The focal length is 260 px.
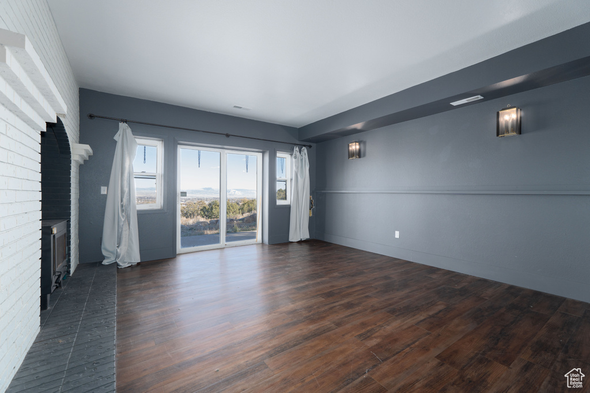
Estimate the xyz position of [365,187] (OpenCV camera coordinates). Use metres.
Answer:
(1.43, -0.19, 5.30)

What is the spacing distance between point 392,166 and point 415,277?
2.05 m

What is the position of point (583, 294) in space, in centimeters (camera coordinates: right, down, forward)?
(309, 105, 279)

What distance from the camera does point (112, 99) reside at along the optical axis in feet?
13.6

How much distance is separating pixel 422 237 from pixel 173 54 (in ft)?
14.4

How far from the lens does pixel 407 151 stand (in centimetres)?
457

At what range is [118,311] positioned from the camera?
2549mm

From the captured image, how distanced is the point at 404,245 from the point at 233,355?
3612 millimetres

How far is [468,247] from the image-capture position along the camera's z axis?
3758 mm

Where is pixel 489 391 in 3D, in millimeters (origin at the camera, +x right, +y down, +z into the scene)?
(1151, 1156, 1544)

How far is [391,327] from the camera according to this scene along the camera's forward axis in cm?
226

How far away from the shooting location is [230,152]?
5.51 m

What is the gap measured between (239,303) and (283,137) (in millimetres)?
4125

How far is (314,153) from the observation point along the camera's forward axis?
6.56m

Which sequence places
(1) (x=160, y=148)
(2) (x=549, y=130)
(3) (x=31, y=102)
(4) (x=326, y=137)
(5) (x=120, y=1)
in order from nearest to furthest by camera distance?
(3) (x=31, y=102)
(5) (x=120, y=1)
(2) (x=549, y=130)
(1) (x=160, y=148)
(4) (x=326, y=137)

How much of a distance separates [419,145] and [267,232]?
3472mm

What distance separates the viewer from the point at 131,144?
13.6 feet

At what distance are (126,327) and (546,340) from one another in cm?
344

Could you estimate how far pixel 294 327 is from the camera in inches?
89.1

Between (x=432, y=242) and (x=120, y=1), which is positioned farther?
(x=432, y=242)

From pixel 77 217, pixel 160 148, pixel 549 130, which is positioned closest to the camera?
pixel 549 130

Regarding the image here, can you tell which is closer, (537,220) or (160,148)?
(537,220)
